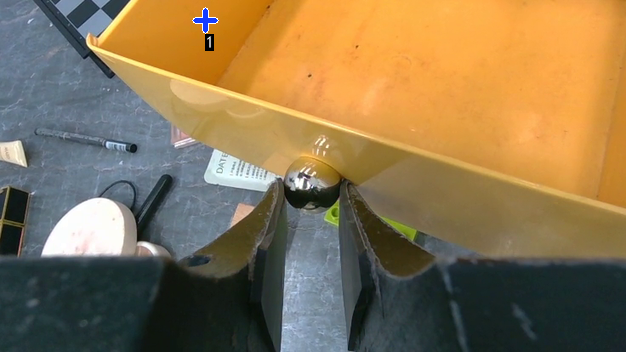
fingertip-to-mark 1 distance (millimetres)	121
